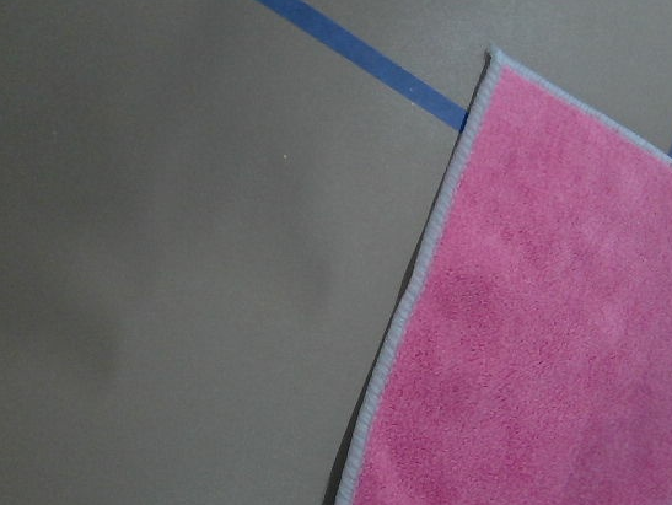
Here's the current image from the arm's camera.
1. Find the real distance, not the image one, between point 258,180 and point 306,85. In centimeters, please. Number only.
4
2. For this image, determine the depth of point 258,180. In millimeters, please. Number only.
221
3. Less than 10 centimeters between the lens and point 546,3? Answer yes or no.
No
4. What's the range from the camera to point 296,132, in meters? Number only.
0.23
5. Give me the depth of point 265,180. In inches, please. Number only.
9
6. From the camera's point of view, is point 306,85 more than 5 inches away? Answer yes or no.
Yes
